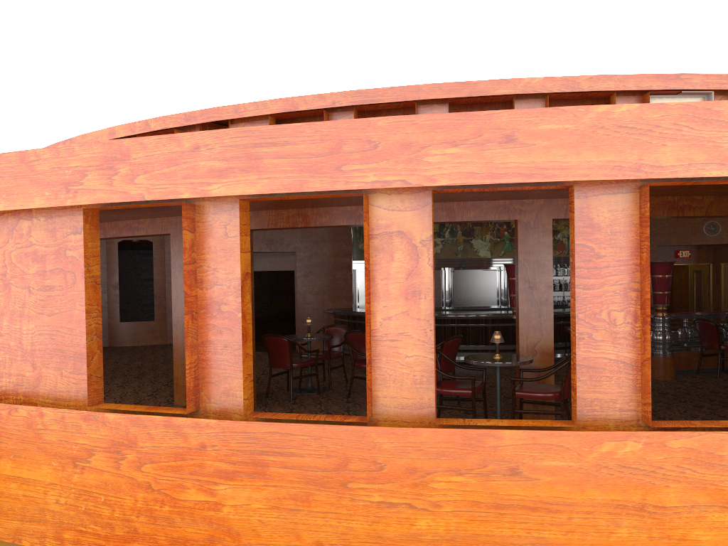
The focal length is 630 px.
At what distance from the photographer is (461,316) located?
41.8ft

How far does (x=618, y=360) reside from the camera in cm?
388

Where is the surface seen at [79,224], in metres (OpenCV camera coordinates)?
(-2.15, -0.43, 4.75)

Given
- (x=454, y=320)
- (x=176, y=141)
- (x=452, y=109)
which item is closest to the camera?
(x=176, y=141)

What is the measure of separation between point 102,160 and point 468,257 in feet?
40.4

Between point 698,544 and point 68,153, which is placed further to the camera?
point 68,153

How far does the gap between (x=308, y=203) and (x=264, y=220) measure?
85 centimetres

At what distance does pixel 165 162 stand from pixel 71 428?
2.04 metres

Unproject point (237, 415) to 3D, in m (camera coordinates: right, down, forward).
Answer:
(-0.87, 0.92, 4.35)

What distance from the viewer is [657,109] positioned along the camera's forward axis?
3.63 metres

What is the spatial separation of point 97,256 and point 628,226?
3.68m

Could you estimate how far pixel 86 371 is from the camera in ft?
15.6

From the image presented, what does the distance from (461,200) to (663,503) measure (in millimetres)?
3434

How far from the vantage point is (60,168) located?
4526 mm

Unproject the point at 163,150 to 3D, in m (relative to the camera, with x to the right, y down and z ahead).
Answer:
(-1.34, -0.88, 4.23)

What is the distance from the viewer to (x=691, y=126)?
3.61m

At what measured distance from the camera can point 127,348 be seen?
1335 centimetres

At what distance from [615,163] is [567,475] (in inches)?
72.8

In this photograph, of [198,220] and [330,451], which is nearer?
[330,451]

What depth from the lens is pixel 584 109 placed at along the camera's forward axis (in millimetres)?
3655

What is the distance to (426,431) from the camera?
12.6ft

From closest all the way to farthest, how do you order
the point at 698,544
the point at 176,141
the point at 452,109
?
the point at 698,544 < the point at 176,141 < the point at 452,109

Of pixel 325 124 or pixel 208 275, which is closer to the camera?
pixel 325 124
